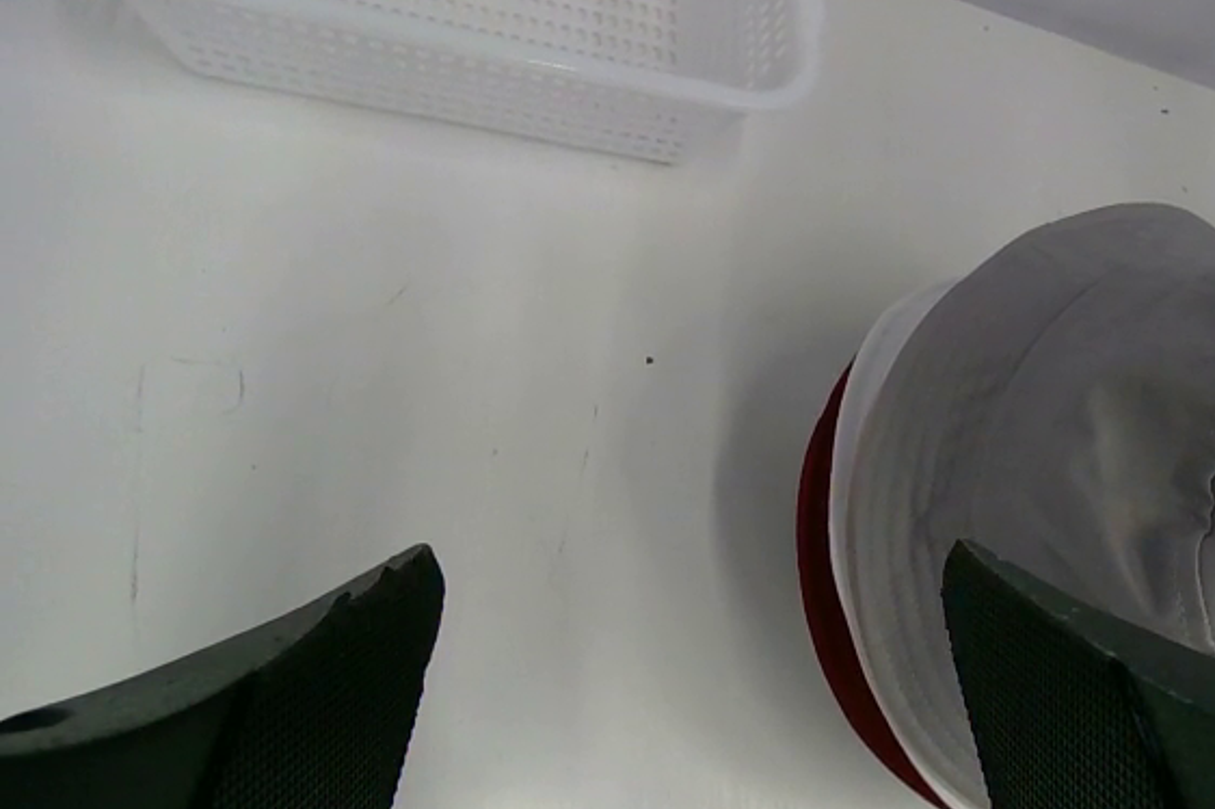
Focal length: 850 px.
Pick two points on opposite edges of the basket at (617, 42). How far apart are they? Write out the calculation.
Physical size ~ 31.6 cm
Edges: (167, 47), (816, 47)
Size in pixels = 816 - 167 = 649 px
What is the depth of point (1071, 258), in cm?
31.3
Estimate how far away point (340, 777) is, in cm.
10.7
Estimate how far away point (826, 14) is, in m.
0.582
